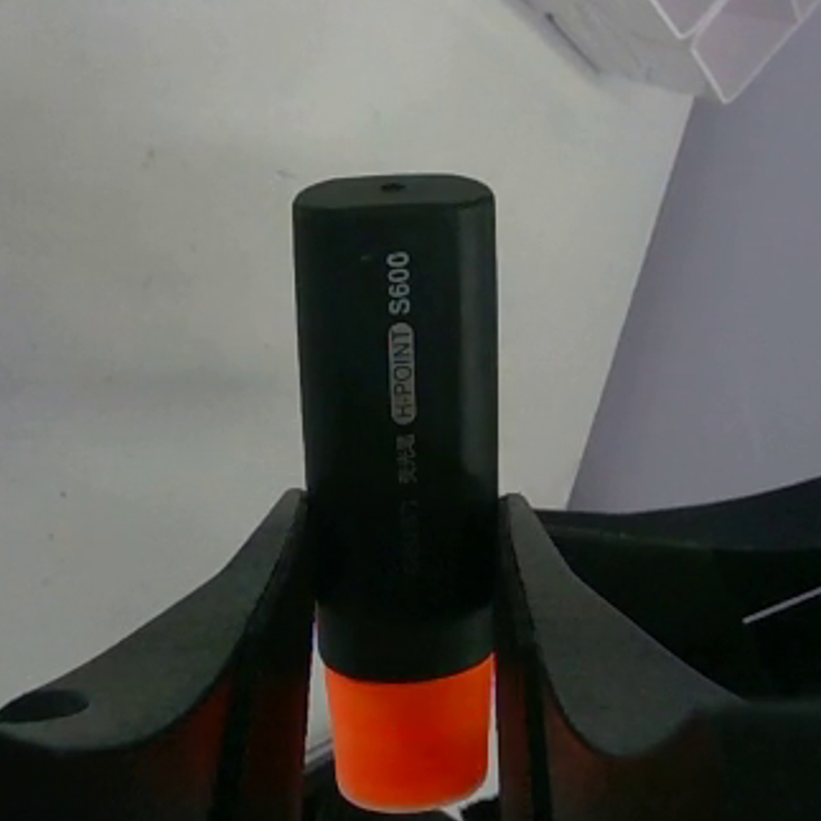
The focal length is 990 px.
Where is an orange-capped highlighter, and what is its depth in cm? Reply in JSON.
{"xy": [395, 252], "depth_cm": 11.5}
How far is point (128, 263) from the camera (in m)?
0.29
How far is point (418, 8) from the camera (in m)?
0.37
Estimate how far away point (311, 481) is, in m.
0.13
